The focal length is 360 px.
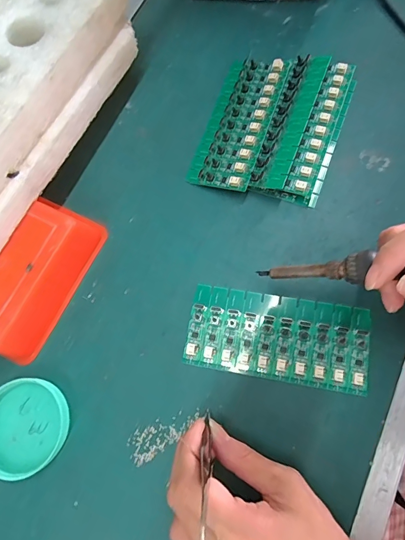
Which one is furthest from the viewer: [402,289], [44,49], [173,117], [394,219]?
[173,117]

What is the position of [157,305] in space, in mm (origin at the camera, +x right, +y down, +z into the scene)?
(-37, 29, 310)

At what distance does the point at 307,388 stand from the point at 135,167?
0.788 ft

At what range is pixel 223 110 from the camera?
1.080ft

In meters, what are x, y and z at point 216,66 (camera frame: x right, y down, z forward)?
(0.014, -0.210, 0.353)

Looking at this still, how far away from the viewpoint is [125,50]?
0.316 m

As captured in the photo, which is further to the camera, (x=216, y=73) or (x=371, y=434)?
(x=216, y=73)

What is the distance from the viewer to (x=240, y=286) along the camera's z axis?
30.1cm

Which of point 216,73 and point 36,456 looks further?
point 216,73

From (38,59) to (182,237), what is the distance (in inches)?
6.72

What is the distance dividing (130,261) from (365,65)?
0.290 m

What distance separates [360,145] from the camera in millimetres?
311

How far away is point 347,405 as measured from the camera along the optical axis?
10.59 inches

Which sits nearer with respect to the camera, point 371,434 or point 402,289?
point 402,289

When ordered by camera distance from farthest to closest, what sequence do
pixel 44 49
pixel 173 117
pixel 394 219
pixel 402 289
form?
pixel 173 117, pixel 394 219, pixel 44 49, pixel 402 289

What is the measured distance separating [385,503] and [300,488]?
73 millimetres

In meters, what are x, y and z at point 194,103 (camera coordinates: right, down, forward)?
(-0.007, -0.166, 0.346)

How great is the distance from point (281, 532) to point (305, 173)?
243mm

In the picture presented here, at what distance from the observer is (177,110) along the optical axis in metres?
0.345

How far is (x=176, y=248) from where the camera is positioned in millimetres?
318

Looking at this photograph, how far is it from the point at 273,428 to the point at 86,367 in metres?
0.154

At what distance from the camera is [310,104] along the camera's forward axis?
30.1 centimetres

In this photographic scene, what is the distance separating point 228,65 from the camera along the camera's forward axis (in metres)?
0.349
